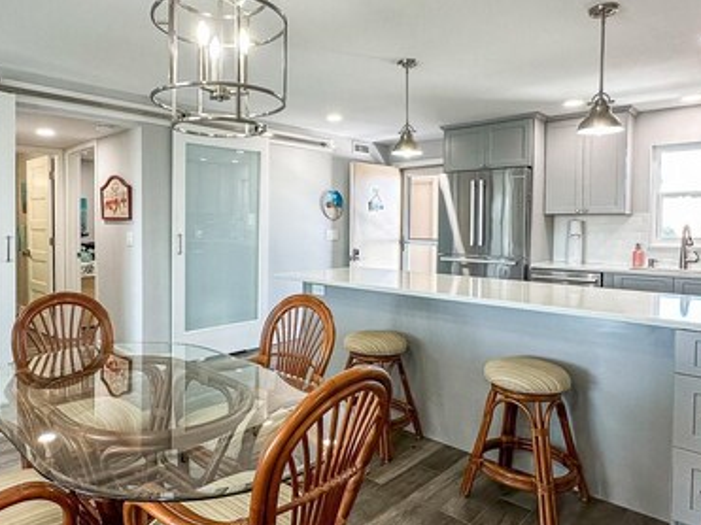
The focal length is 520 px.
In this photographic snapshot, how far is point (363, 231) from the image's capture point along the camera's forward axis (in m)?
6.20

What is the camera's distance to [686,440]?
2.20 m

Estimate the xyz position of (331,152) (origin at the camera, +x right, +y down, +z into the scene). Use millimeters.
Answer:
(-251, -1295, 5997)

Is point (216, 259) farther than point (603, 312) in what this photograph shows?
Yes

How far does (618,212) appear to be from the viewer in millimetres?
4881

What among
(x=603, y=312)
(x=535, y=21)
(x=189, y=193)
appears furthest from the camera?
(x=189, y=193)

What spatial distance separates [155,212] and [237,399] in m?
2.85

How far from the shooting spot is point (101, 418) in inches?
68.8

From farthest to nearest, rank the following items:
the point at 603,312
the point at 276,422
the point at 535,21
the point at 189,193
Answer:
the point at 189,193 → the point at 535,21 → the point at 603,312 → the point at 276,422

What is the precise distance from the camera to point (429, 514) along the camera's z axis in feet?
7.74

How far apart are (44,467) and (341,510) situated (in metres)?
0.77

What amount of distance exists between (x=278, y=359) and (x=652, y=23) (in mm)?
2633

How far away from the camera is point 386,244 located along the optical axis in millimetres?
6386

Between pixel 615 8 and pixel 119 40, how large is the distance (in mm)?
2694

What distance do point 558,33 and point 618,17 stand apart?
11.7 inches

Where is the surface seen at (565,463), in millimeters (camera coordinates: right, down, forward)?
(948, 896, 2484)

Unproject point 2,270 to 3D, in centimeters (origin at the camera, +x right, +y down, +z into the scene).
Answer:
(-242, 6, 339)

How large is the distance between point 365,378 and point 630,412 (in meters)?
1.83

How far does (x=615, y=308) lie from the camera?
2.29 metres

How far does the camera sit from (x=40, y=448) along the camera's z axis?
4.67 ft

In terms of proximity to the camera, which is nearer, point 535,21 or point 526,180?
point 535,21

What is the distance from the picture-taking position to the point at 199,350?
106 inches

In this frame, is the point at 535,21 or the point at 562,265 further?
the point at 562,265
